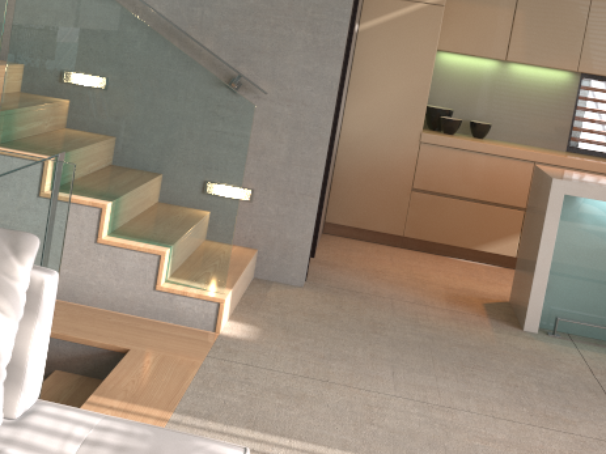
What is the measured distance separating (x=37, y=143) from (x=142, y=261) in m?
0.79

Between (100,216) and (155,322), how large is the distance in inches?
22.8

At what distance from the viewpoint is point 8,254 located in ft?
9.48

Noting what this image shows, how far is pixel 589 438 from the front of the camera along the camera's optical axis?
16.9 ft

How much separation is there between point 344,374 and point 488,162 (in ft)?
12.7

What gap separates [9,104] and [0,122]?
0.34ft

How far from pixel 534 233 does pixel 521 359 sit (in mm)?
1104

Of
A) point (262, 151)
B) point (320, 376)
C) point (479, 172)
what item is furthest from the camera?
point (479, 172)

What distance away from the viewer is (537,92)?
937cm

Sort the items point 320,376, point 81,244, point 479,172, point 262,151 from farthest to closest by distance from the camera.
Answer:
point 479,172
point 262,151
point 81,244
point 320,376

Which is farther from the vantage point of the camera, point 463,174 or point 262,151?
point 463,174

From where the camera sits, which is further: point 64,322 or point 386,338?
point 386,338

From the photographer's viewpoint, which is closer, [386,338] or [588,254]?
[386,338]

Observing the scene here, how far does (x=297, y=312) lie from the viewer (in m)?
6.38

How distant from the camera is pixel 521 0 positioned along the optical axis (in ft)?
29.1

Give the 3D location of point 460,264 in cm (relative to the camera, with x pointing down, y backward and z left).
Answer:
(27, -877, -114)

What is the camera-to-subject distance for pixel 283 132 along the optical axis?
6.89 m

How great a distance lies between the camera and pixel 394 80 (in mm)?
8818

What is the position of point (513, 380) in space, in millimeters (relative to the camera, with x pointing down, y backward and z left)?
(729, -5839, -1001)

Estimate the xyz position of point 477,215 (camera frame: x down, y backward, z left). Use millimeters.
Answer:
(-98, -8930, -1290)

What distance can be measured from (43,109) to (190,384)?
169 centimetres

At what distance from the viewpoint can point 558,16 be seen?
8.89 meters

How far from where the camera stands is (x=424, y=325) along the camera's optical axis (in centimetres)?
664
